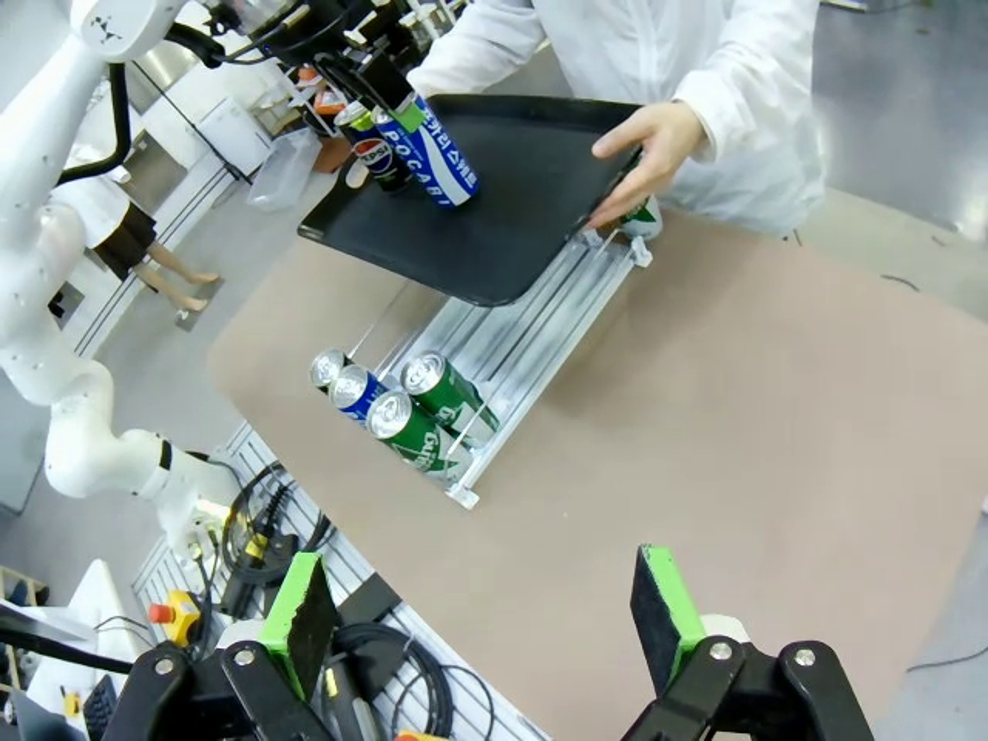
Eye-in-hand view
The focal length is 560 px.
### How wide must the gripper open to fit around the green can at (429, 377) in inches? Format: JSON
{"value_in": 1.9}

